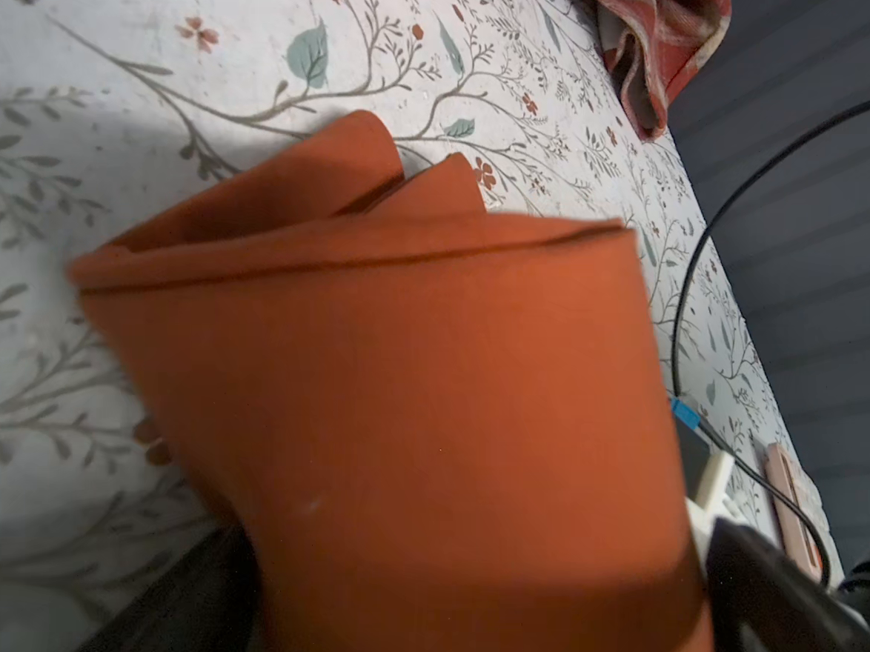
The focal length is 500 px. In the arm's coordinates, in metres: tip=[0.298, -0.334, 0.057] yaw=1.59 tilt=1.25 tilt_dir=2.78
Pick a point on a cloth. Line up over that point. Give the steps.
Cloth: pixel (507, 617)
Where the gripper would land: (344, 568)
Error right in the image: about -0.016 m, after correcting for the viewing angle (in raw pixels, the point is right of the landing spot)
Error up in the image: about -0.011 m
Image right, in the arm's axes = (cos(yaw), sin(yaw)) = (cos(1.59), sin(1.59)) = (-0.019, 1.000)
Image up, in the arm's axes = (-sin(yaw), cos(yaw)) = (-1.000, -0.019)
Move = error right * image right + error up * image up = -0.016 * (-0.019, 1.000) + (-0.011) * (-1.000, -0.019) = (0.011, -0.016) m
Goal = tip + move = (0.298, -0.334) + (0.011, -0.016) = (0.309, -0.350) m
Distance to move = sqrt(0.011^2 + (-0.016)^2) = 0.019 m
Lined up before the move (within 0.02 m)? 0.019 < 0.02, so yes
